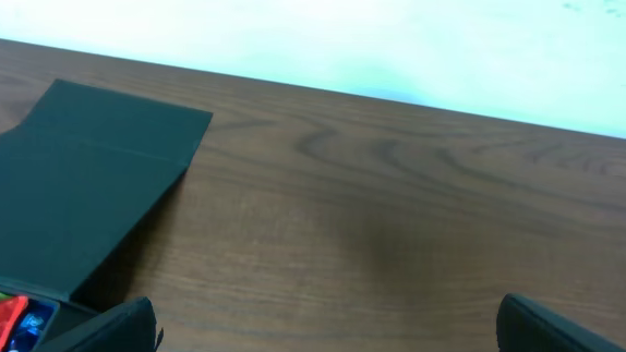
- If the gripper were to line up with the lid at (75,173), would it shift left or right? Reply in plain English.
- Relative to my fingers, the lid at (75,173) is on my left.
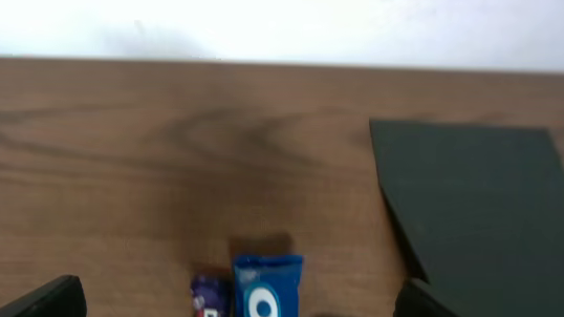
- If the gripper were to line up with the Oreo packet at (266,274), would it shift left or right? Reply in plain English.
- Relative to my fingers, the Oreo packet at (266,274) is on my right.
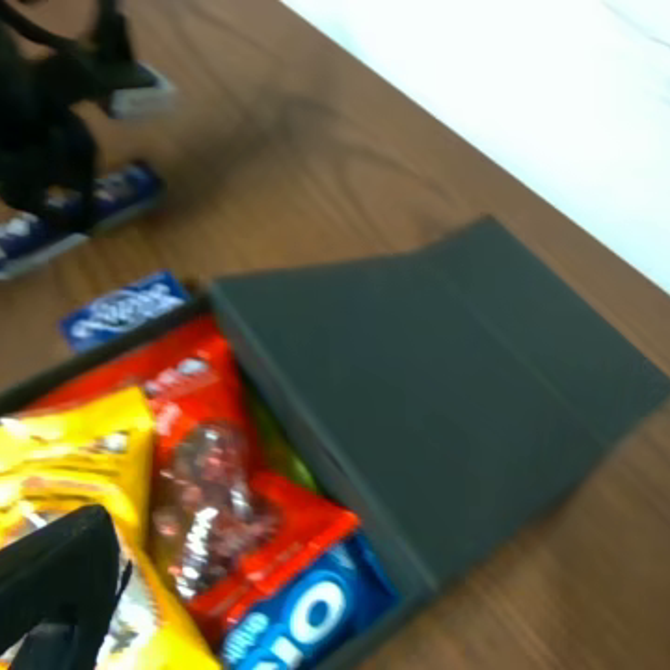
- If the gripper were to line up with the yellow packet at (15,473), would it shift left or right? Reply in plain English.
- Relative to my fingers, the yellow packet at (15,473) is on my left.
